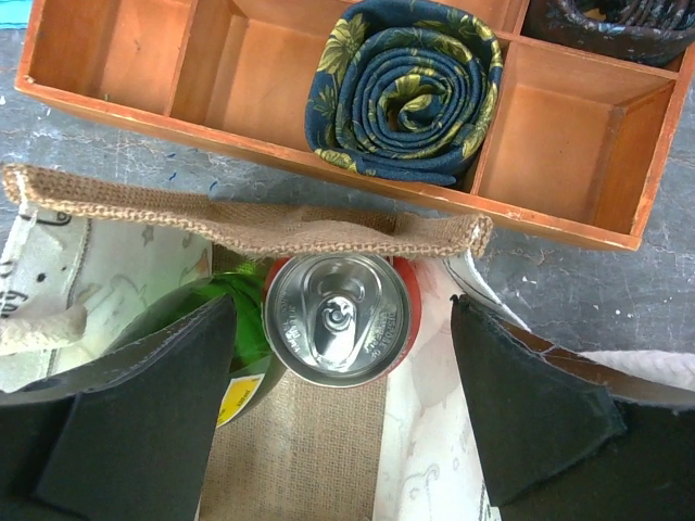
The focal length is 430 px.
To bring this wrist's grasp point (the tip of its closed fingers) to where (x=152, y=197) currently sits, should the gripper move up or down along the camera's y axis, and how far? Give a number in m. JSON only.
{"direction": "up", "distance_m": 0.038}

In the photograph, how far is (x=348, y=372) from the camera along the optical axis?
15.5 centimetres

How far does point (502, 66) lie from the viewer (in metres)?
0.200

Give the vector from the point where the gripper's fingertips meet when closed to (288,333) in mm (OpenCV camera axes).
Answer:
(-20, 9, 6)

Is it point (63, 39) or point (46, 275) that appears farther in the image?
point (63, 39)

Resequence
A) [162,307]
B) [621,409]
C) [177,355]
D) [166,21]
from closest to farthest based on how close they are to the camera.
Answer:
[621,409], [177,355], [162,307], [166,21]

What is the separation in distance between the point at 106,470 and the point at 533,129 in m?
0.267

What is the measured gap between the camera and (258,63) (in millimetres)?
265

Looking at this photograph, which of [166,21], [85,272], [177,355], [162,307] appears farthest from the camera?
[166,21]

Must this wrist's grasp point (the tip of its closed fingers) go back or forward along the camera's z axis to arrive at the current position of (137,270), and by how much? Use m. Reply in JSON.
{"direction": "forward", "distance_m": 0.027}

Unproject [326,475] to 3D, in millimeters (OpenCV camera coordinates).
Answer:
(-14, 138, 272)

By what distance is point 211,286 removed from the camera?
18.8 centimetres

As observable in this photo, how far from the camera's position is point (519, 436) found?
0.093 metres

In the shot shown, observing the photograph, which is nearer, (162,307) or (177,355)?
(177,355)

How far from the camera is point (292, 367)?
155 millimetres

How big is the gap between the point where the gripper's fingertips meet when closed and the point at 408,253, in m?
0.047

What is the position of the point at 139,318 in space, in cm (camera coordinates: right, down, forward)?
(-8.3, 2.3, 16.8)

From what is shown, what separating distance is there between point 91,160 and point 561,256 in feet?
1.012

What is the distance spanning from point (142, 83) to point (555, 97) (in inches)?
10.14

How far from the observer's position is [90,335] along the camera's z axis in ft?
0.499

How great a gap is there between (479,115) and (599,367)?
150 millimetres

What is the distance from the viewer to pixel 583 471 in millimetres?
69

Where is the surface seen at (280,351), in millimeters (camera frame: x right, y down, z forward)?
(-24, 33, 155)

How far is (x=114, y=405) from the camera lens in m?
0.071

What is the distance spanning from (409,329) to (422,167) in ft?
0.294

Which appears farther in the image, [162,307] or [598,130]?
[598,130]

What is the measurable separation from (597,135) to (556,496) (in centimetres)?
24.0
